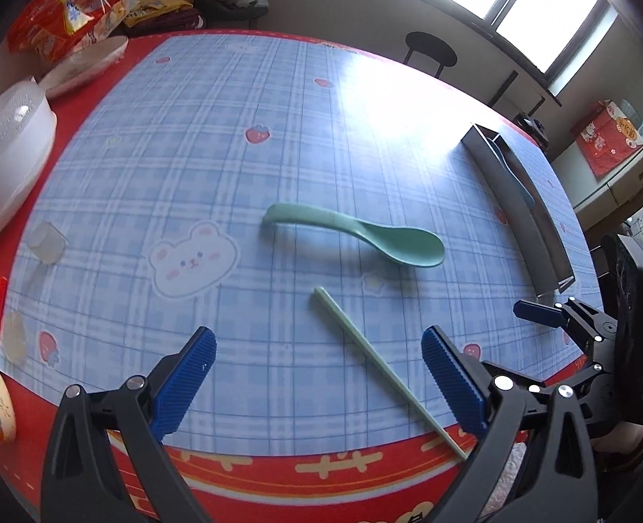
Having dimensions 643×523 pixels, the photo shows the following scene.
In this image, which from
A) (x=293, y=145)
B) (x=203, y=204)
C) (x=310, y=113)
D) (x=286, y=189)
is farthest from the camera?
(x=310, y=113)

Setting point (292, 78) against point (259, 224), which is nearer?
point (259, 224)

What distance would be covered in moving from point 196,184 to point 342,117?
0.19 metres

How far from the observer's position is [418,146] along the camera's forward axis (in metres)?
0.29

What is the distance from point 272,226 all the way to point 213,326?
8.6cm

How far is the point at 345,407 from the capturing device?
15.6cm

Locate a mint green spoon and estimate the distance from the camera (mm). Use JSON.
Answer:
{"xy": [361, 235], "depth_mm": 193}

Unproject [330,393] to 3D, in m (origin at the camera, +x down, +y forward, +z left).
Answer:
(0.089, 0.158, -0.006)

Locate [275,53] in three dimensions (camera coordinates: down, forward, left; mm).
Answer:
(-345, 319, 76)

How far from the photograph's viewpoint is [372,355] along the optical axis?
0.569ft

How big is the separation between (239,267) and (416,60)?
4.368 feet

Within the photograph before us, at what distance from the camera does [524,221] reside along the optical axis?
265 millimetres

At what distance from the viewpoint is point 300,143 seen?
0.781 ft

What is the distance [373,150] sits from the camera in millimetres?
264

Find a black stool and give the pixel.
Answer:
[430, 45]

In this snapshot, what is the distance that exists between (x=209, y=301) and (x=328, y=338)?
0.09 metres

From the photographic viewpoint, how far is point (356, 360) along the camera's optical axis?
0.561 feet

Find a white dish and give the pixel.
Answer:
(85,65)

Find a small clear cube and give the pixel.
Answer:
(45, 240)

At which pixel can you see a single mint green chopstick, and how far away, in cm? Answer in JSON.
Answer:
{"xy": [382, 366], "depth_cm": 17.2}

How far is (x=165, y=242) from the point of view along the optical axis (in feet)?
0.54

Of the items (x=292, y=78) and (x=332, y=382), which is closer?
(x=332, y=382)
